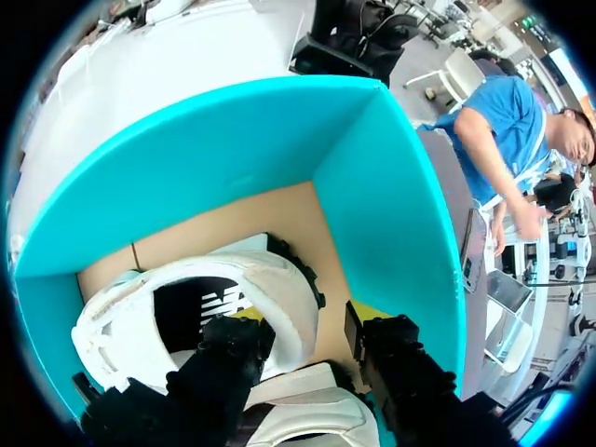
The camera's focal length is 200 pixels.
Q: Verify: point x=269, y=72 has smaller depth from the camera than point x=163, y=235. Yes or no?
A: No.
Q: ok so point x=277, y=68 and point x=334, y=219, which one is further away from the camera in this shot
A: Point x=277, y=68 is more distant.
Q: What is the depth value of point x=355, y=240?
A: Around 15.7 cm.
Q: Looking at this photo, is point x=426, y=97 or point x=382, y=352 farther from where the picture was taken?
A: Point x=426, y=97 lies farther out.
